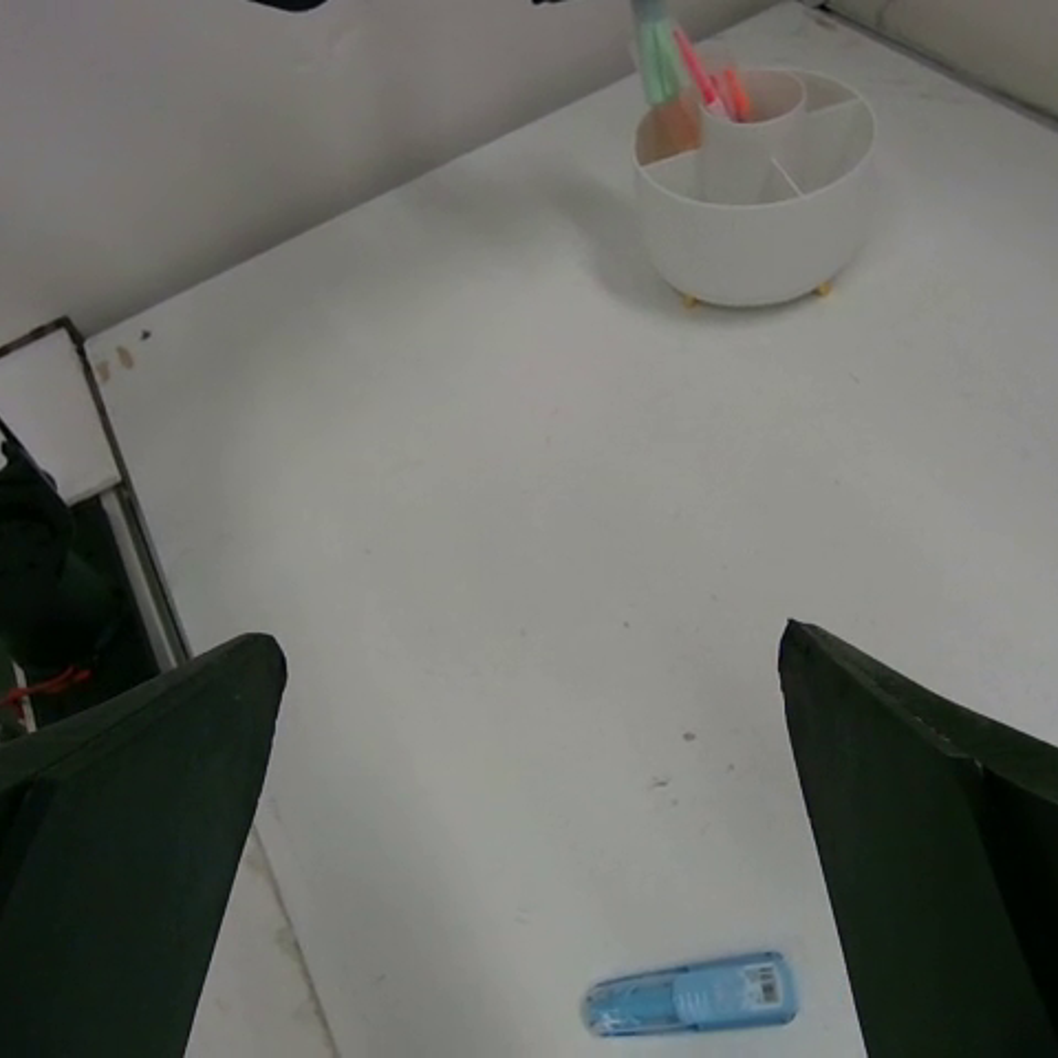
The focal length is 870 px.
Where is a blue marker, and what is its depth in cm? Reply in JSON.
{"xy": [748, 990], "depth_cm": 35.0}
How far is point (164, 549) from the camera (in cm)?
54.7
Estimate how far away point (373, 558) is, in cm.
51.6
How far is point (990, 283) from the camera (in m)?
0.56
